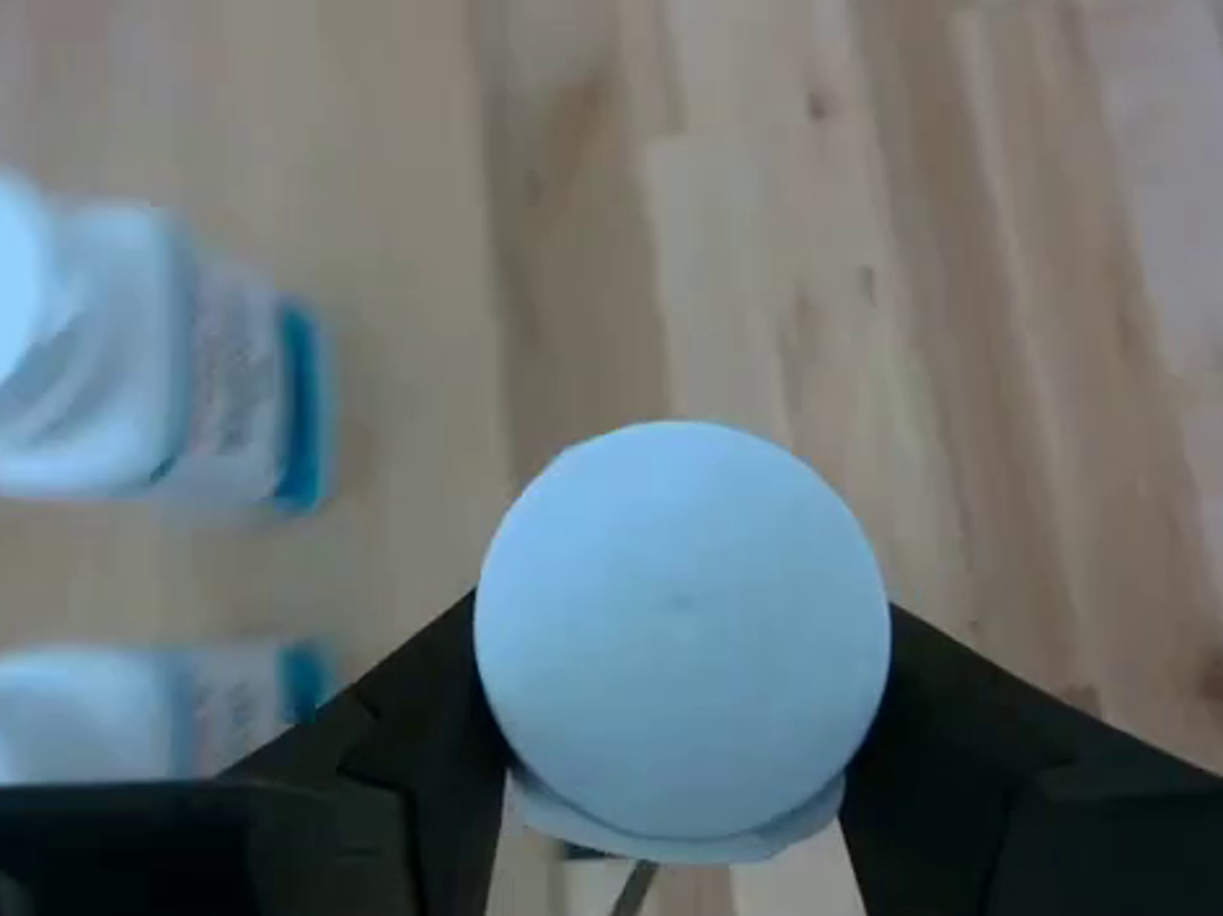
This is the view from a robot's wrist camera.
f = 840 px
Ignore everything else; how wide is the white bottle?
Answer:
~40 mm.
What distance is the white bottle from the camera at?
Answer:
~79 mm.
